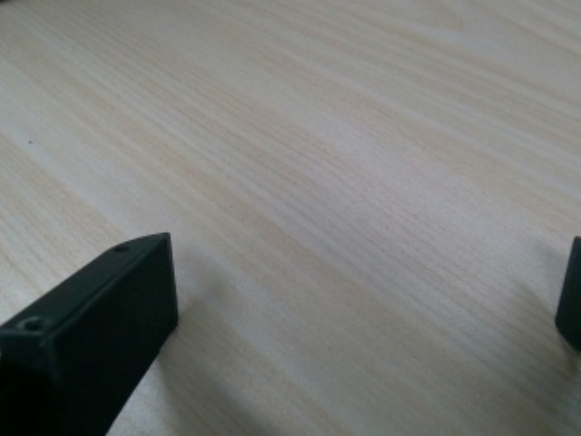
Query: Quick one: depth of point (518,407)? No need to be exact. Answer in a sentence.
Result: Point (518,407) sits 8 cm from the camera.
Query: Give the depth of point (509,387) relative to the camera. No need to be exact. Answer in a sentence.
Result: Along the camera's viewing axis, point (509,387) is 8 cm out.
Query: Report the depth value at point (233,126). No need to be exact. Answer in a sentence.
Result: Along the camera's viewing axis, point (233,126) is 12 cm out.
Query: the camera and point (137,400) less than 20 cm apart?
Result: yes
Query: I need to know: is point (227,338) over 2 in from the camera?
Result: yes
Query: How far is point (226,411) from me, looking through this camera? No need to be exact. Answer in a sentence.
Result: From the viewpoint of this photo, point (226,411) is 9 cm away.
